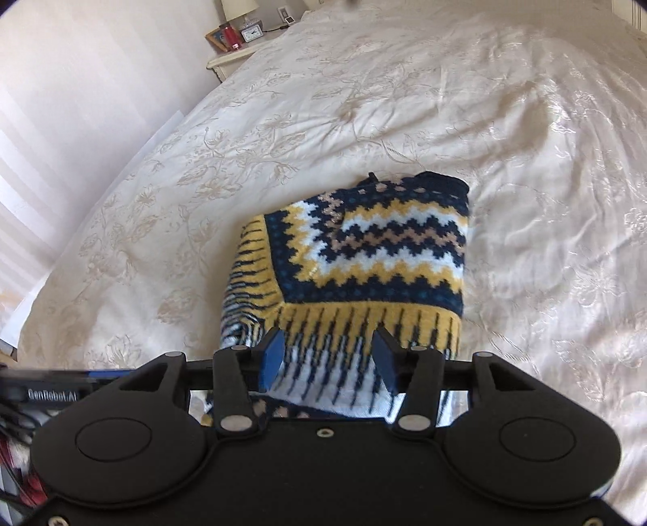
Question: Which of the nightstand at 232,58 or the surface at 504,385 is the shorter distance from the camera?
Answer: surface at 504,385

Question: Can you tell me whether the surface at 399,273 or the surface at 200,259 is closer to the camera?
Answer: surface at 399,273

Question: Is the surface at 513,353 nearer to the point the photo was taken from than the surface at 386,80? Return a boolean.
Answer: true

